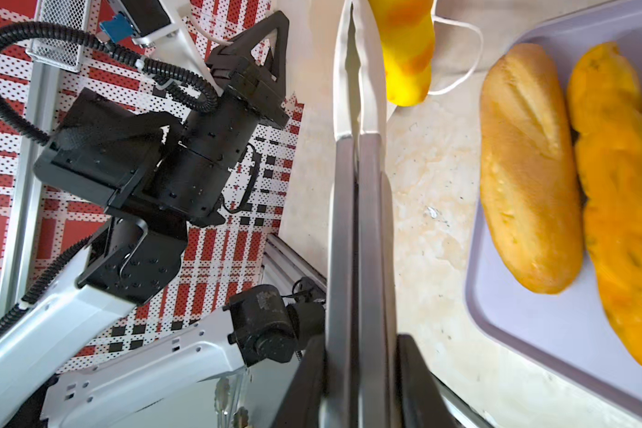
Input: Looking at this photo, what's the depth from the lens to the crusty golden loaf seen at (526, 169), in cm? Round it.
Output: 23
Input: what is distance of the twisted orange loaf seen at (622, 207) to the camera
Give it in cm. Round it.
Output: 20
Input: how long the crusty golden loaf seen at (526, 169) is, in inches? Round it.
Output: 8
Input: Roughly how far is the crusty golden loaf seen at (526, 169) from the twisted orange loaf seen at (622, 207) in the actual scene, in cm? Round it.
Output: 6
